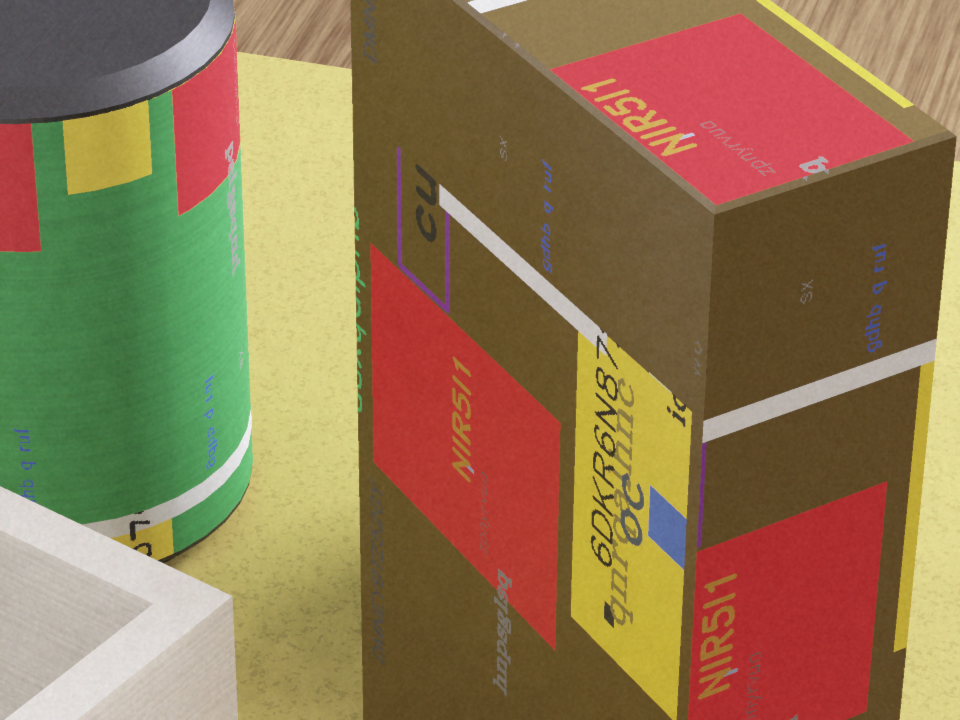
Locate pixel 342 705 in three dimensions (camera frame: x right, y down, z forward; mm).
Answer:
(-25, 63, 628)

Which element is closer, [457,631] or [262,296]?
[457,631]

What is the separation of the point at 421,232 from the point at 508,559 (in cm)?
5.3

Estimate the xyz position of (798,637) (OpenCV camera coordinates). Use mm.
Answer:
(47, 41, 504)

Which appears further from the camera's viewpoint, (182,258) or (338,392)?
(338,392)

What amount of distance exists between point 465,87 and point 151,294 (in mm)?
135

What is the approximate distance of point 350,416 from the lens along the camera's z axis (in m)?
0.703

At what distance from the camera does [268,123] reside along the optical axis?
0.800m

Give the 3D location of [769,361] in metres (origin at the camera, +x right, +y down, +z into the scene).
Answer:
(0.040, 0.000, 0.470)

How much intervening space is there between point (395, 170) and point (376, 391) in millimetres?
47

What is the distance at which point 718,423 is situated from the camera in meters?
0.471

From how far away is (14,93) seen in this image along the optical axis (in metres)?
0.593

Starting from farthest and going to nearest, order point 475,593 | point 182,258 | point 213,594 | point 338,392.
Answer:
point 338,392
point 182,258
point 475,593
point 213,594

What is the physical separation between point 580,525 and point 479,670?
0.186 ft

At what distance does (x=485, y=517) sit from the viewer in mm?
541

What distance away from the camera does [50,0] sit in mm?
620

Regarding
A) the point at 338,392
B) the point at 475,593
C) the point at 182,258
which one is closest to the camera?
the point at 475,593

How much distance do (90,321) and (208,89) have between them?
47 millimetres

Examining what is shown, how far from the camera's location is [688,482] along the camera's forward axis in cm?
47.8

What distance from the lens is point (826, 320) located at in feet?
1.550

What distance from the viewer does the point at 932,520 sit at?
67.5cm

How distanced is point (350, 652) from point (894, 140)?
8.29 inches

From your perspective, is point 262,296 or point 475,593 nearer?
point 475,593
